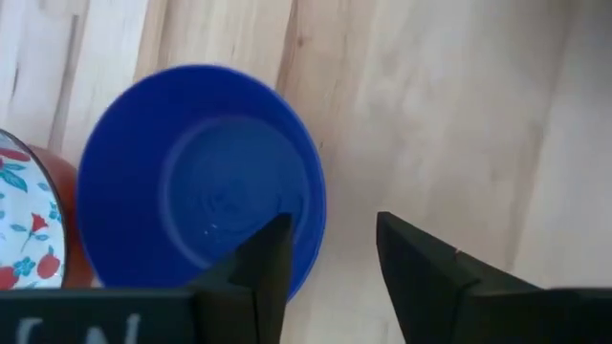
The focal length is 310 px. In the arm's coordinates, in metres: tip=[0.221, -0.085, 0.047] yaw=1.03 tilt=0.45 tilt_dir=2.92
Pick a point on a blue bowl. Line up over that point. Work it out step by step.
Blue bowl: pixel (201, 163)
Where the gripper would land: (344, 218)
Gap right in the image ≈ -0.083 m
Gap up in the image ≈ 0.032 m
Image right, in the arm's axes = (cos(yaw), sin(yaw)) = (cos(1.03), sin(1.03)) = (0.515, 0.857)
Image up, in the arm's axes = (-sin(yaw), cos(yaw)) = (-0.857, 0.515)
Move = gap right × image right + gap up × image up = -0.083 × (0.515, 0.857) + 0.032 × (-0.857, 0.515) = (-0.070, -0.055) m
New position = tip + move = (0.221, -0.085) + (-0.070, -0.055) = (0.151, -0.140) m
Distance to move = √((-0.070)² + (-0.055)²) = 0.089 m
Lined up already (within 0.02 m)? 0.089 ≥ 0.02, so no
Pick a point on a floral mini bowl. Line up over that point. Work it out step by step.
Floral mini bowl: pixel (32, 242)
Where the gripper would land: (344, 218)
Gap right in the image ≈ -0.204 m
Gap up in the image ≈ -0.016 m
Image right, in the arm's axes = (cos(yaw), sin(yaw)) = (cos(1.03), sin(1.03)) = (0.515, 0.857)
Image up, in the arm's axes = (-sin(yaw), cos(yaw)) = (-0.857, 0.515)
Move = gap right × image right + gap up × image up = -0.204 × (0.515, 0.857) + (-0.016) × (-0.857, 0.515) = (-0.091, -0.183) m
New position = tip + move = (0.221, -0.085) + (-0.091, -0.183) = (0.130, -0.268) m
Distance to move = √((-0.091)² + (-0.183)²) = 0.204 m
Lined up already (within 0.02 m)? 0.204 ≥ 0.02, so no
